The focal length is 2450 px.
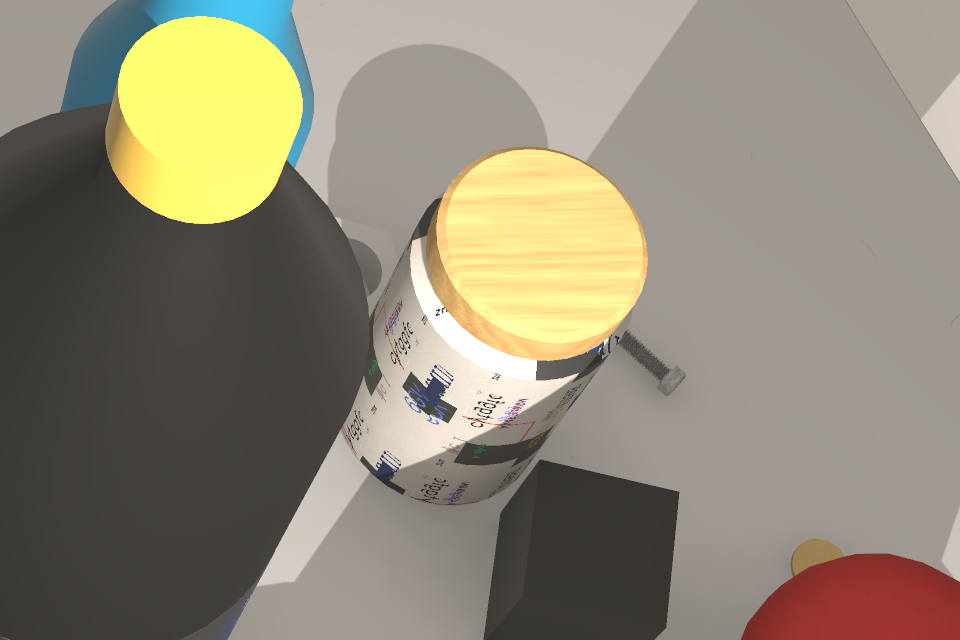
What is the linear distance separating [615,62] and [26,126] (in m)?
0.37

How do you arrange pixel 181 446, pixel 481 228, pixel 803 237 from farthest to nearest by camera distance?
pixel 803 237, pixel 481 228, pixel 181 446

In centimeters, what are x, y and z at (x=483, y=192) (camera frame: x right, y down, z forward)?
(0.1, -3.3, 63.3)

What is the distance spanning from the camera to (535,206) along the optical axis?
0.64 m

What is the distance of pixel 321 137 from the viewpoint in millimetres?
763

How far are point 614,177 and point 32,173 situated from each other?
37.6 cm

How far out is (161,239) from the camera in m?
0.41

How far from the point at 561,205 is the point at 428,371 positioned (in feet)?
0.19

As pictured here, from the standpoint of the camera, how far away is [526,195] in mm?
636

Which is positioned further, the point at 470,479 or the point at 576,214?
the point at 470,479

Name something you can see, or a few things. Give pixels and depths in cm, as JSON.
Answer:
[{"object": "bottle", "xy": [165, 343], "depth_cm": 42.1}, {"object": "jar", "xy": [495, 323], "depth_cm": 61.9}]

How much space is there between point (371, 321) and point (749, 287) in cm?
15.1

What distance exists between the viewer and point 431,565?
711 mm

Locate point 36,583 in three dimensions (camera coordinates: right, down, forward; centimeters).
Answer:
(-8.6, 5.1, 47.7)

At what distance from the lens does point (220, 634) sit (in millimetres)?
544

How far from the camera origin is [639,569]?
681mm

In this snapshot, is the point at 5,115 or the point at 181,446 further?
the point at 5,115

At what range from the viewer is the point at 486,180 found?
0.64m
